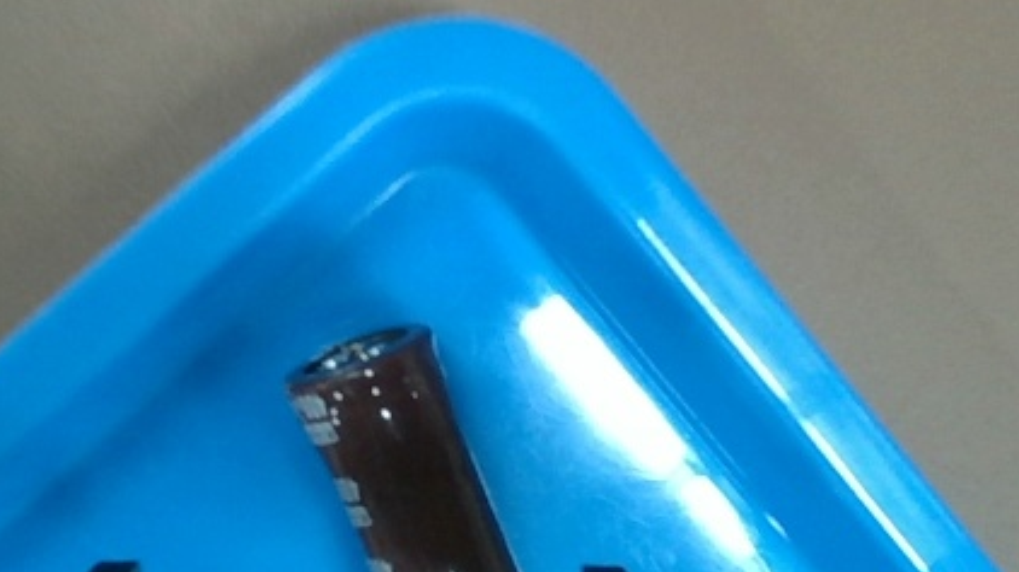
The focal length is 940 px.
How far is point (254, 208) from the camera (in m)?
0.157
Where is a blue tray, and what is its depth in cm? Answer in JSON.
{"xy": [435, 97], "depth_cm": 15.9}
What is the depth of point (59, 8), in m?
0.182
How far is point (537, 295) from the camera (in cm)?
19.3
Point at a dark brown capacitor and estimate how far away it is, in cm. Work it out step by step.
Location: (411, 498)
Endpoints: (356, 528), (482, 480)
Size in the image = √((482 - 356)² + (528 - 480)²) = 135 px
Real size ≈ 2.5 cm
Distance = focal length × real size / size in the image = 940 × 2.5 / 135 = 17.4 cm
